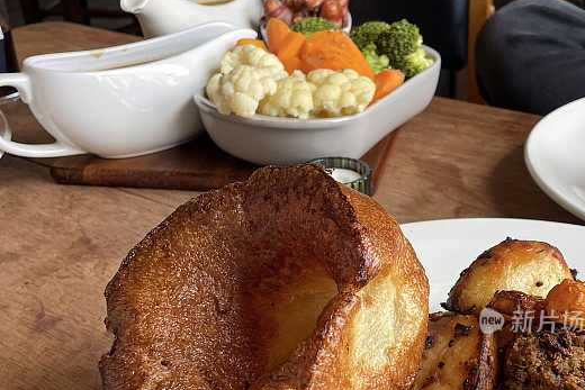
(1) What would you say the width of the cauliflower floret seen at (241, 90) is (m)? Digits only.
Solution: 0.056
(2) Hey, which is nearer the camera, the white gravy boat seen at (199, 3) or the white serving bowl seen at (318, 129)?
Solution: white serving bowl
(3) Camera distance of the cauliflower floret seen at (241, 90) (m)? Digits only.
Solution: 0.923
